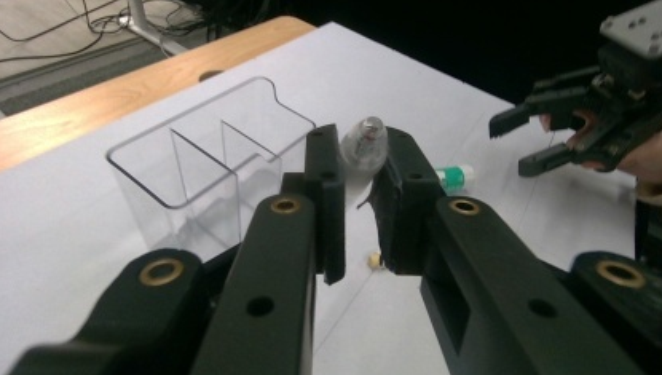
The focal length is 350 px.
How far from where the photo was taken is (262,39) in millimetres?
561

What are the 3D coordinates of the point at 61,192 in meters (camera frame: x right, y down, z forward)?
(-0.225, 0.004, 0.285)

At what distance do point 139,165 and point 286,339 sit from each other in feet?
0.661

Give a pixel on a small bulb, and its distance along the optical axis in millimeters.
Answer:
(366, 144), 92 millimeters

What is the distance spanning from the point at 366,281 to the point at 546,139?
344 millimetres

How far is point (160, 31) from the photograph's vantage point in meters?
1.677

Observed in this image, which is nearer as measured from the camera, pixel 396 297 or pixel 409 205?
pixel 409 205

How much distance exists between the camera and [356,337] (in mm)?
244

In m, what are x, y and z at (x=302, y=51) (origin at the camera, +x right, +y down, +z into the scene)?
(-0.042, -0.200, 0.509)

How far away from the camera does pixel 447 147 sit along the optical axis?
41.0 centimetres

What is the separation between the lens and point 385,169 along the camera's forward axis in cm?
9.3

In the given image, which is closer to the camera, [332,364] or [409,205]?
[409,205]

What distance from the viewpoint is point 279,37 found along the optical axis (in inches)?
22.60

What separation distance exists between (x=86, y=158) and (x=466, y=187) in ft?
1.217

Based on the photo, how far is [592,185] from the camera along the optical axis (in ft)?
1.329

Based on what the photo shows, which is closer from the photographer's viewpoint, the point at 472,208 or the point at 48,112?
the point at 472,208

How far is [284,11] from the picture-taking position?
1219 millimetres

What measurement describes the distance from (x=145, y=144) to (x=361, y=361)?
0.198 meters
